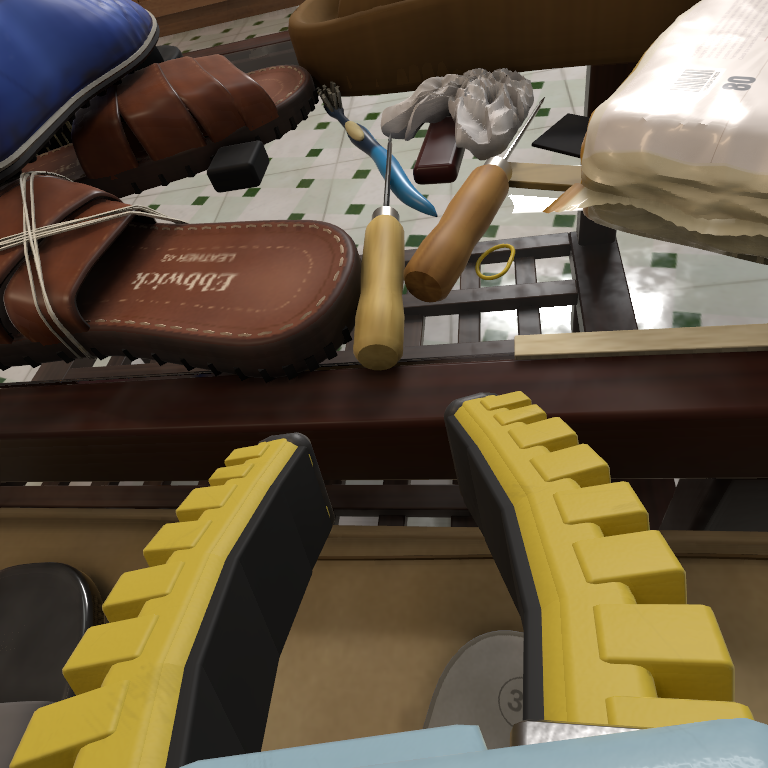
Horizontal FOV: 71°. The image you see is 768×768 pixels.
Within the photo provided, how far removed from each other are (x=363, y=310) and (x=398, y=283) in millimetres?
23

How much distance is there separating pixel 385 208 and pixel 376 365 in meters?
0.088

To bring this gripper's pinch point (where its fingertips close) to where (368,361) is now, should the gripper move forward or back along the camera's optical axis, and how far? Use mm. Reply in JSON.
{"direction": "forward", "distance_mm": 73}

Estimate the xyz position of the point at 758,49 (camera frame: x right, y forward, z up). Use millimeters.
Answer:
(143, 207, 128)

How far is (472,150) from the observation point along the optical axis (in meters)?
0.280

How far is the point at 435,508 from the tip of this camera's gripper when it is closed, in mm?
333

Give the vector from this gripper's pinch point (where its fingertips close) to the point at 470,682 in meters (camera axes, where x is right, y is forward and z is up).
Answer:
(0.027, 0.035, -0.073)

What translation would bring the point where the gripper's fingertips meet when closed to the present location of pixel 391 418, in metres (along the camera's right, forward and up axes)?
(0.002, 0.063, 0.010)

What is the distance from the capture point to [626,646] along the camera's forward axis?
61 mm

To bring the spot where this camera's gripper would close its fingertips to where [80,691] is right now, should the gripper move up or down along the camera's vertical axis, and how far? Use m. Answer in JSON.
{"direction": "down", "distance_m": 0.023}

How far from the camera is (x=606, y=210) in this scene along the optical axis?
0.217 metres

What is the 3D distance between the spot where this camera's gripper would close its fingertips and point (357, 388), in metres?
0.080

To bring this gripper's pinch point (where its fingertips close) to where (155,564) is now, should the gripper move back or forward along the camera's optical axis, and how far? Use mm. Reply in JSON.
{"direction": "back", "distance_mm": 35}

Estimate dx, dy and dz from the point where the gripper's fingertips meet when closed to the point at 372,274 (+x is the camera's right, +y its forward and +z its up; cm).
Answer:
(-0.6, 8.8, 6.9)

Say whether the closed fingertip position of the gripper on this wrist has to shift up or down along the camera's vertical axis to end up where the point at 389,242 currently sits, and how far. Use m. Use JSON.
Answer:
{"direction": "up", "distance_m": 0.085}

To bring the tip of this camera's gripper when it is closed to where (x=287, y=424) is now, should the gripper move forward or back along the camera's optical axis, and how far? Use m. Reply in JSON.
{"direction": "forward", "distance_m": 0.073}

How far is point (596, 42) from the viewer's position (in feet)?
1.047

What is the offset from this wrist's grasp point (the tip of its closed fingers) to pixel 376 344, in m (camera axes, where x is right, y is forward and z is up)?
(-0.004, 0.065, 0.038)

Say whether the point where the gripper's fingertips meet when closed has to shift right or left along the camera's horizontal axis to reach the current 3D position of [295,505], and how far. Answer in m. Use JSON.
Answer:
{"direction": "left", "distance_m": 0.021}
